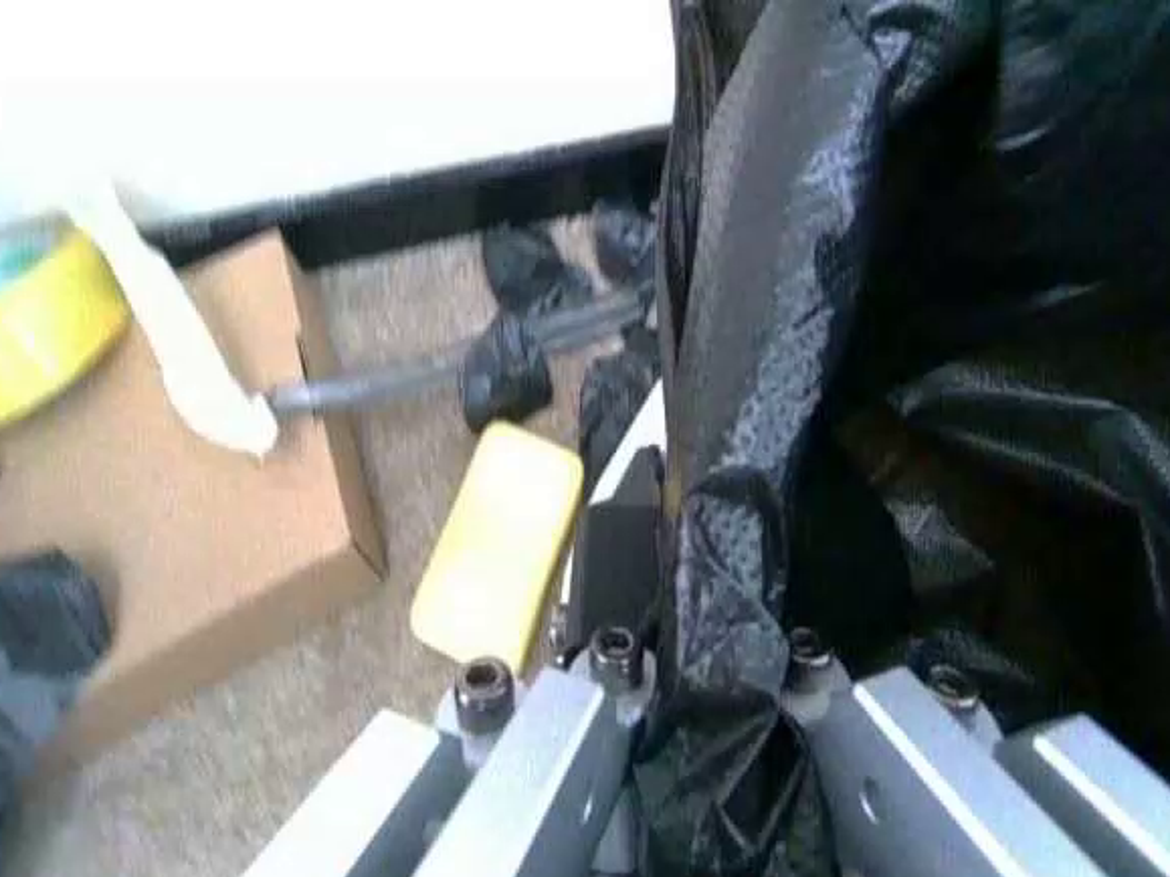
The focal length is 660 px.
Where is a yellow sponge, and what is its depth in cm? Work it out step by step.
Location: (483, 587)
Edges: (445, 526), (552, 570)
Size in pixels = √((552 − 445)² + (570 − 526)²) = 116 px
Real size ≈ 6.7 cm
Depth = focal length × real size / size in pixels = 660 × 6.7 / 116 = 38.1 cm
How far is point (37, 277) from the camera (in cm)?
35.9
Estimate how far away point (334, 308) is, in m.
0.466
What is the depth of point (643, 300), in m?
0.460
